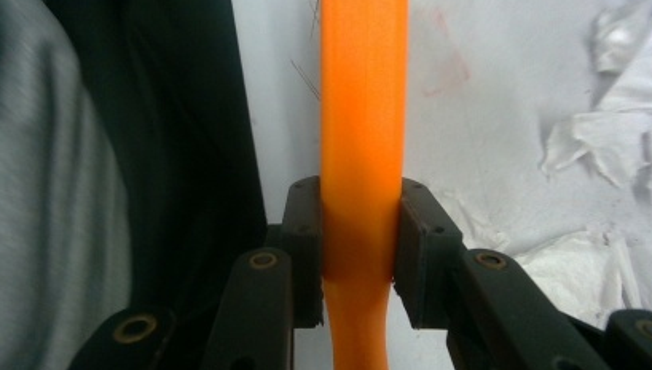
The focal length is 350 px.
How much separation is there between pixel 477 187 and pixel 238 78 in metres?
0.136

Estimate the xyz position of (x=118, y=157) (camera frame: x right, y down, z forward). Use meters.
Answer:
(-0.153, -0.021, 0.253)

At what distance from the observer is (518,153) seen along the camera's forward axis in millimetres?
165

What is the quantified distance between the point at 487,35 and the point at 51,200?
0.873 feet

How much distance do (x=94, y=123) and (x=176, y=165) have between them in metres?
0.063

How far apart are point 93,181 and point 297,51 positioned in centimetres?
17.0

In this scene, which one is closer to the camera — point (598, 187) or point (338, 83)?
point (338, 83)

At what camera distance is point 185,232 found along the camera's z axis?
0.262 m

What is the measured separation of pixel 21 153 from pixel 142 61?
0.102 metres

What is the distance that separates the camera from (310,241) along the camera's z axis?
0.249 feet

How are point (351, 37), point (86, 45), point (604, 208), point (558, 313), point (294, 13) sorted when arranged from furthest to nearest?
1. point (86, 45)
2. point (294, 13)
3. point (604, 208)
4. point (351, 37)
5. point (558, 313)

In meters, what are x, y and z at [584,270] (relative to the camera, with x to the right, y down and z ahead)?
(0.116, 0.038, 0.154)

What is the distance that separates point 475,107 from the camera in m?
0.168

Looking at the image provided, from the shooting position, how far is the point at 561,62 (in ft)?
0.541

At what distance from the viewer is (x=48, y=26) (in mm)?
230

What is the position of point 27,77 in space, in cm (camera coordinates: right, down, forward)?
(-18.3, -6.6, 21.0)

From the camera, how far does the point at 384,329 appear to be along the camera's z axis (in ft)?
0.338

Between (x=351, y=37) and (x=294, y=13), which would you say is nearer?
(x=351, y=37)

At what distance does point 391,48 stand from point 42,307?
0.248 meters

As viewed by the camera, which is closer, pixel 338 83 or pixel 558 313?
pixel 558 313

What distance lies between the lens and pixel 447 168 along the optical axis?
6.62 inches

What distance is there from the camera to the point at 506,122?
0.166 m

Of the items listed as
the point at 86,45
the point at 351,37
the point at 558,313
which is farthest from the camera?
the point at 86,45
